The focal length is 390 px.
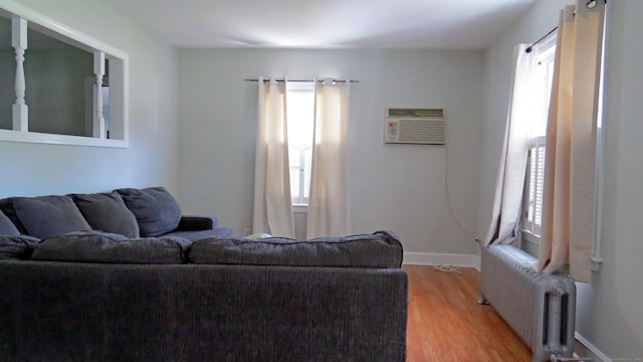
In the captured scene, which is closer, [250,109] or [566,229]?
[566,229]

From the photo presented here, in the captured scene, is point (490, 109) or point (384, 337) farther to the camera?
point (490, 109)

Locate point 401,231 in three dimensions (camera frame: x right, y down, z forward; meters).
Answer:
(0.91, 0.58, 4.45)

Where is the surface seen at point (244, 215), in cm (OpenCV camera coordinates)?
(-90, 40, 454)

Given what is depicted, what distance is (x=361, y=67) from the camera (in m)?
4.36

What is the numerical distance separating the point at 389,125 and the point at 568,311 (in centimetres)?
267

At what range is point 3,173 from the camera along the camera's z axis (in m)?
2.37

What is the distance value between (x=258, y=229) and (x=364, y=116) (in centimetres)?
174

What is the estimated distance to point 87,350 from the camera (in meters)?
1.32

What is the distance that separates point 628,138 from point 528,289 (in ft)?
3.14

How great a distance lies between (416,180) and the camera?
14.4 feet

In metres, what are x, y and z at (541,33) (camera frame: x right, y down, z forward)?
(1.60, -1.08, 2.85)

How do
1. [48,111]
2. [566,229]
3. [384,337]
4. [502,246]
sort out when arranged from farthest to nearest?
[48,111]
[502,246]
[566,229]
[384,337]

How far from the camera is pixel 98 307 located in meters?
1.30

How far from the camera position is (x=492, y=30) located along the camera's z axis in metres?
3.65

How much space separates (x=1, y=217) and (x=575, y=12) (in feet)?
10.6

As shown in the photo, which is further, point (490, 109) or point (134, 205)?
point (490, 109)

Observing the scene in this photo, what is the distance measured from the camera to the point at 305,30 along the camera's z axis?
12.3 feet

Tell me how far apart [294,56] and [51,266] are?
3565 mm

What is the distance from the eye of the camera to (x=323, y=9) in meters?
3.21

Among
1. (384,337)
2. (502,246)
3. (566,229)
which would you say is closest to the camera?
(384,337)

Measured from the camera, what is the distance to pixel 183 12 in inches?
132

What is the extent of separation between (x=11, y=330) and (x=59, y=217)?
3.79 ft
